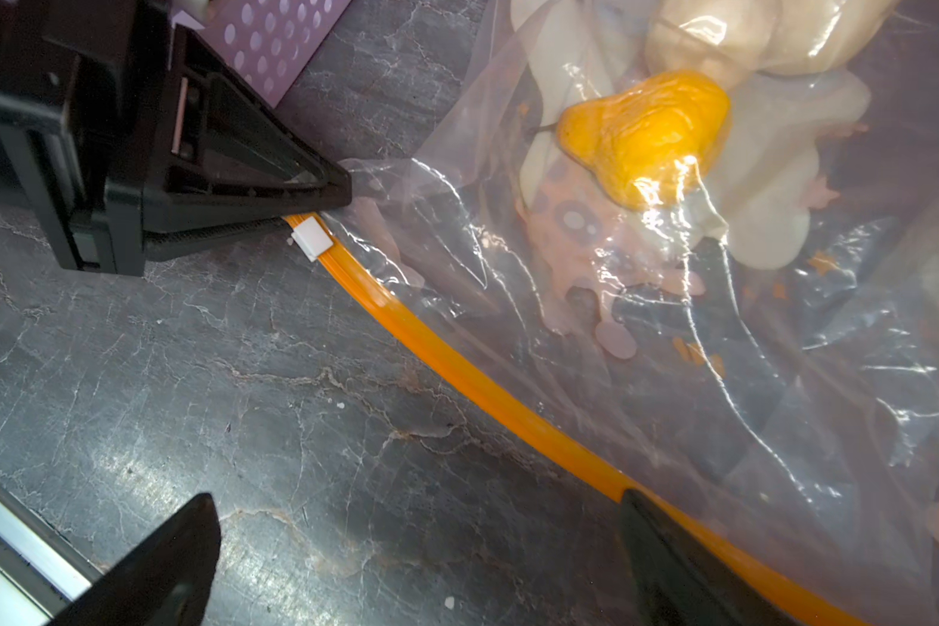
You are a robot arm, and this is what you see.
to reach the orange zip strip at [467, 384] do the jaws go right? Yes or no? yes
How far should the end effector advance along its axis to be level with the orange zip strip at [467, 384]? 11.4 cm
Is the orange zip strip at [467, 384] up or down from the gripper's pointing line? down
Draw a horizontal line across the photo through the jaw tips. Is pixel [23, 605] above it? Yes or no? no
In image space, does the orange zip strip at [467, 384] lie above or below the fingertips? above
